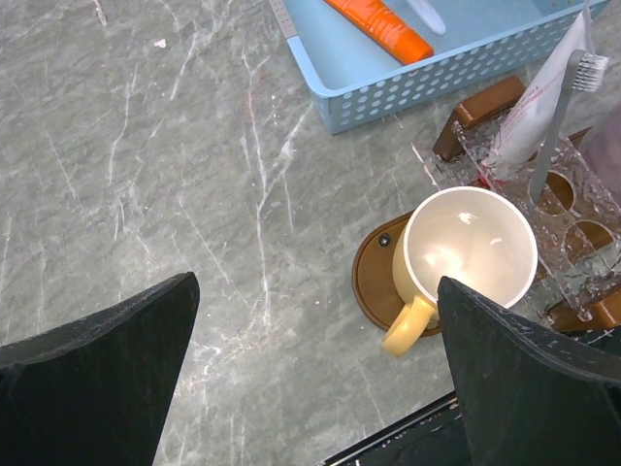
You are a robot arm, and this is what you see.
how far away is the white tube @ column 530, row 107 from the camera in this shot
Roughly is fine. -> 26 cm.
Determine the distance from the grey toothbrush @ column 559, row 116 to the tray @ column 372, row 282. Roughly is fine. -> 18 cm.
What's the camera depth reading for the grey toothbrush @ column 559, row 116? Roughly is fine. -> 24 cm.
